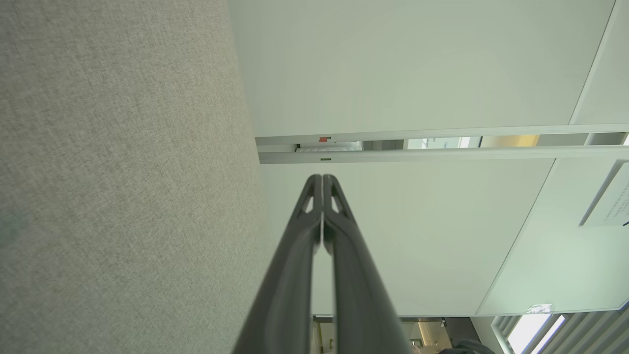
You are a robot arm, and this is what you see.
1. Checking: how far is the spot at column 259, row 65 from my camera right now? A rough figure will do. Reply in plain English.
The distance between the lens and the spot at column 259, row 65 is 649 mm.
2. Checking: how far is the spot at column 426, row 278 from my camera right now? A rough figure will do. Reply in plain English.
The distance between the lens and the spot at column 426, row 278 is 1031 mm.
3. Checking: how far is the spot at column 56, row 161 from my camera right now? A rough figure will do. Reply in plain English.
The distance between the lens and the spot at column 56, row 161 is 122 mm.
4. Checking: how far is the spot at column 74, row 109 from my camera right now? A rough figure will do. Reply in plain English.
The distance between the lens and the spot at column 74, row 109 is 130 mm.
